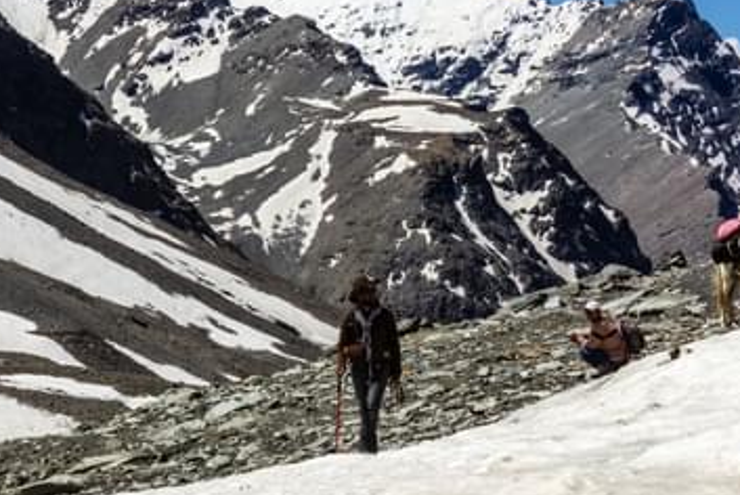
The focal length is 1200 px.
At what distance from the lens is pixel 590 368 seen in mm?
26730

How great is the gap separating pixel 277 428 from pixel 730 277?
10860mm

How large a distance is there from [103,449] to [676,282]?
54.8 ft

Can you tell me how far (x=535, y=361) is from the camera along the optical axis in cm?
2853

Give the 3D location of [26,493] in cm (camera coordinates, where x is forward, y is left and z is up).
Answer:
(2606, 734, -526)

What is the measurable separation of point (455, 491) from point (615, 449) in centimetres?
253

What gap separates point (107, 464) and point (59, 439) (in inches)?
316

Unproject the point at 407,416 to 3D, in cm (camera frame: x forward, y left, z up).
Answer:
(2585, -82, -362)

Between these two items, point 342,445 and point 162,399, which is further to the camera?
point 162,399

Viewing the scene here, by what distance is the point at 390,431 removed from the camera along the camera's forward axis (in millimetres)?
24959

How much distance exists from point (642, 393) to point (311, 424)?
9.66m

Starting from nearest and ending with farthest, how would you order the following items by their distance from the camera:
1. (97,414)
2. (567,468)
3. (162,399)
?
(567,468), (162,399), (97,414)

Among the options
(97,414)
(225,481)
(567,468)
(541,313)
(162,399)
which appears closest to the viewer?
(567,468)

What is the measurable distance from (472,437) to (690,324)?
1024cm

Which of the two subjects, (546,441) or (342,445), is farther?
(342,445)

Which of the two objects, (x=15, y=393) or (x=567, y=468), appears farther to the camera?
(x=15, y=393)

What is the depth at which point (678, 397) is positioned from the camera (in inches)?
783

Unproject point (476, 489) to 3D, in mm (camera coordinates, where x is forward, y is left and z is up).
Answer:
(16637, -1482, -3346)

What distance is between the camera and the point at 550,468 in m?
16.8

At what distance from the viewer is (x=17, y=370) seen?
254 ft

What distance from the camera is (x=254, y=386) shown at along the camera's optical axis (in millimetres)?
37089

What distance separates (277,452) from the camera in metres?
25.8

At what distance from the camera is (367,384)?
21.6 metres
